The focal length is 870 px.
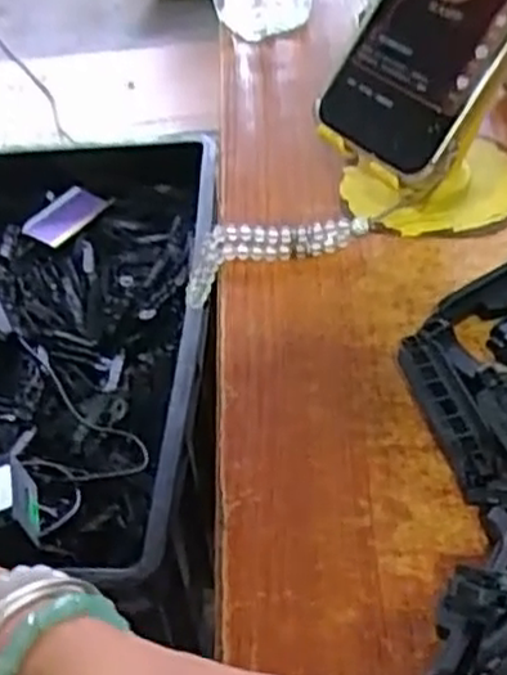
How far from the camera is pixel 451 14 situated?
15.75 inches

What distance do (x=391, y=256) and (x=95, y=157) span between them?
2.308 ft

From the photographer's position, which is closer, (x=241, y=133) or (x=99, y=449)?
(x=241, y=133)

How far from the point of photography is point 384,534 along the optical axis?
318 mm

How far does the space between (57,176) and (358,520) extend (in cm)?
85.4

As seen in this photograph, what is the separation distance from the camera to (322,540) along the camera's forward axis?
31.9cm

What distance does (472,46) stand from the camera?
15.39 inches

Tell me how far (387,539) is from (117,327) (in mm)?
623

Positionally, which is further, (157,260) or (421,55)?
(157,260)

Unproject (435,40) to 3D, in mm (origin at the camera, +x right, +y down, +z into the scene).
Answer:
(83, -136, 402)

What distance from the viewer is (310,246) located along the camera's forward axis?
0.428m

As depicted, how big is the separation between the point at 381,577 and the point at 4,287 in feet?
2.456

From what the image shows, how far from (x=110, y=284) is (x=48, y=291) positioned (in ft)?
0.234

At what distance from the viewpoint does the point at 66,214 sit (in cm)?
102.3

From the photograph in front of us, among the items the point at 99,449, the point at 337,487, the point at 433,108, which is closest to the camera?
the point at 337,487

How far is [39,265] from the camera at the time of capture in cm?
98.4

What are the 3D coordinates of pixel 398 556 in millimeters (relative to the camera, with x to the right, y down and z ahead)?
(52, 79, 313)

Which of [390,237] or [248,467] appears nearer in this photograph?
[248,467]

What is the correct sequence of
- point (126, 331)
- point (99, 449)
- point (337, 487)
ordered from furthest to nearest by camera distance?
point (126, 331)
point (99, 449)
point (337, 487)

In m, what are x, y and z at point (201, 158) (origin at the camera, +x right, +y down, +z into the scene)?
(-0.061, -0.209, 1.021)

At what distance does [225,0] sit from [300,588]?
424mm

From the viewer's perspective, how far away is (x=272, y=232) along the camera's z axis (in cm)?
43.5

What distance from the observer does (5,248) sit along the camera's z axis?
1.014 meters
